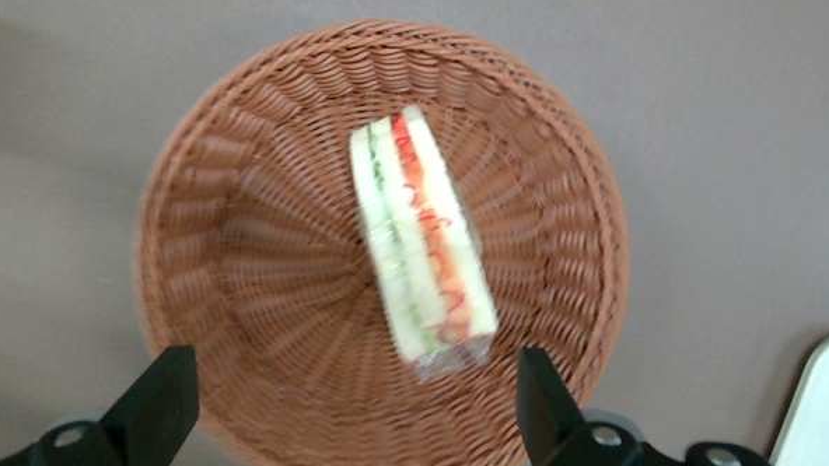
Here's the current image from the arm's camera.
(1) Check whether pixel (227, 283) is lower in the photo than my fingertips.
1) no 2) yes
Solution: 1
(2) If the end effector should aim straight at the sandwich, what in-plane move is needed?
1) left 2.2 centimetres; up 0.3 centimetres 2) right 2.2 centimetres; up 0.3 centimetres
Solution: 2
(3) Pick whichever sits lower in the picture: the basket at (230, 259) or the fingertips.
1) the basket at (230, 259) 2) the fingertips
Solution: 2
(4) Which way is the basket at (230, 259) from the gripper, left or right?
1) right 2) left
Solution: 2
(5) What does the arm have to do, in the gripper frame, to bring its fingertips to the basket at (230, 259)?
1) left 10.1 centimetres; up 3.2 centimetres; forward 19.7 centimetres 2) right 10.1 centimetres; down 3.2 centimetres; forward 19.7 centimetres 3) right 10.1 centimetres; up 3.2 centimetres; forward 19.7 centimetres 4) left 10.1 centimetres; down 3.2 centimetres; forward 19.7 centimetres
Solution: 4
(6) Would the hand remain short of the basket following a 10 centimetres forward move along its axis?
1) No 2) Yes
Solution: 2
